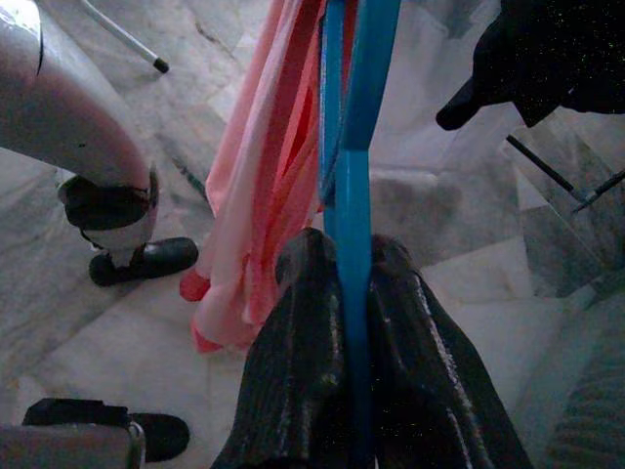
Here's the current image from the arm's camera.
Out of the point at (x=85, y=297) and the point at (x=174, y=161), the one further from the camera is the point at (x=174, y=161).
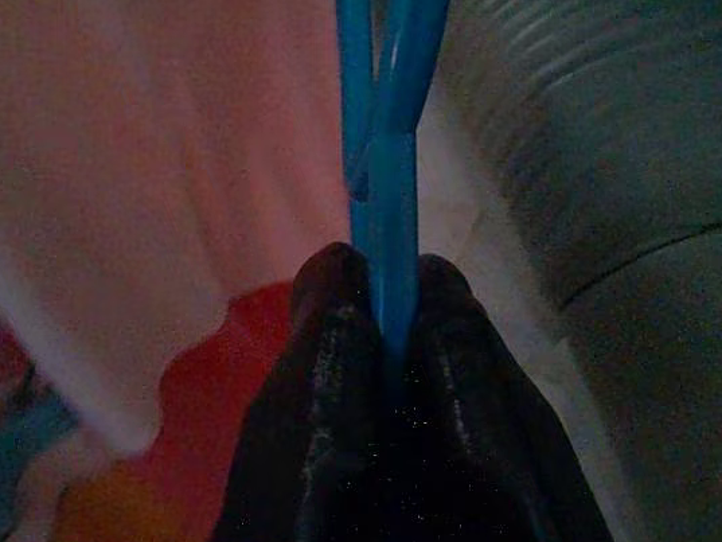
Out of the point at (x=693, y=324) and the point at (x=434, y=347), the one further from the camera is the point at (x=693, y=324).
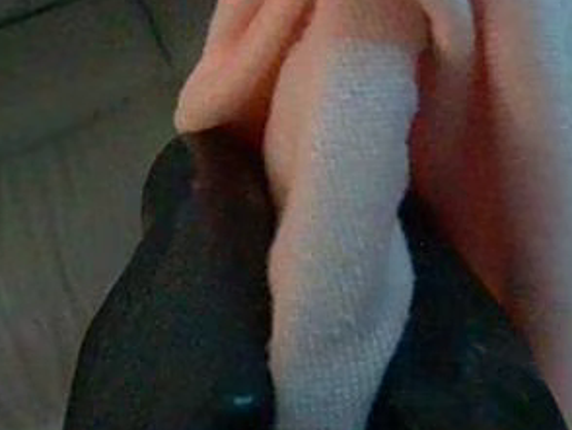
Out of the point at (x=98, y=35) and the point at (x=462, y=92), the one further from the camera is the point at (x=98, y=35).
